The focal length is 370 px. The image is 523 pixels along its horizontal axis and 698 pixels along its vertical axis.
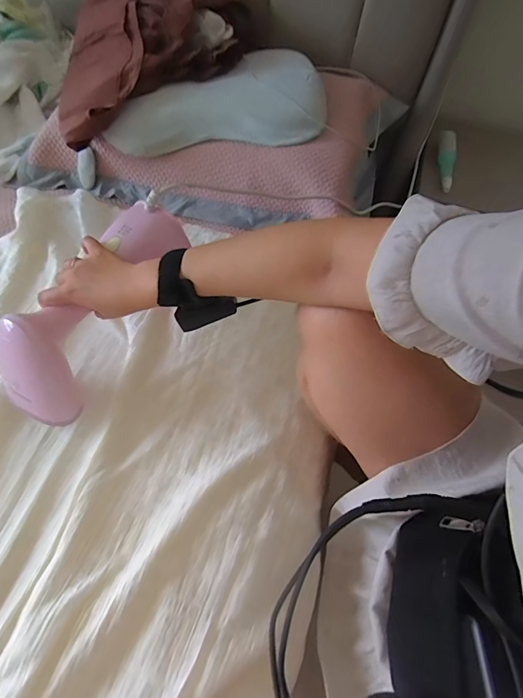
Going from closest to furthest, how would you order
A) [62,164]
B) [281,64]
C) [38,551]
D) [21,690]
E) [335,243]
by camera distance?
[335,243]
[21,690]
[38,551]
[281,64]
[62,164]

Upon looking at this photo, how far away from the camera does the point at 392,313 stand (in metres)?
0.272

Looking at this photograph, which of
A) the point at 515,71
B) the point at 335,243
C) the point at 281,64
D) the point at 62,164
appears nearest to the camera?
the point at 335,243

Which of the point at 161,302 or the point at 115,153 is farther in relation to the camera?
the point at 115,153

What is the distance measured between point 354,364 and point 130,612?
32.4 centimetres

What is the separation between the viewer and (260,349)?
0.552 meters

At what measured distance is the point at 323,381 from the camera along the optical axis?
365 millimetres

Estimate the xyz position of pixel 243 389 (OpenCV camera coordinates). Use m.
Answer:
(-0.024, 0.053, 0.507)

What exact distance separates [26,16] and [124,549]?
93.8cm

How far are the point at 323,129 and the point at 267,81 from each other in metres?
0.121

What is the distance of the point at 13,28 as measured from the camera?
0.665 metres

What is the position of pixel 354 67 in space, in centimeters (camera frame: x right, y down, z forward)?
(16.7, -50.8, 65.2)

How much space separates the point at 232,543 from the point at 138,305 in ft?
0.907

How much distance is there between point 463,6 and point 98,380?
0.627 m

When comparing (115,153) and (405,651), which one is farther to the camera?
(115,153)

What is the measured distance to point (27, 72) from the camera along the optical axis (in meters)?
0.670

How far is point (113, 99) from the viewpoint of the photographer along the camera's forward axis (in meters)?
0.580

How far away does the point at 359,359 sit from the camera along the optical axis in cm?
34.1

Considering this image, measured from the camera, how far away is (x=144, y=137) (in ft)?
2.038

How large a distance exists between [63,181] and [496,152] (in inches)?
37.51

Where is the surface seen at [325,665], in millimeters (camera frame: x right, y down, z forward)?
(71, 352, 439)

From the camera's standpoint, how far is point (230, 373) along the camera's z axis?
51.7 cm
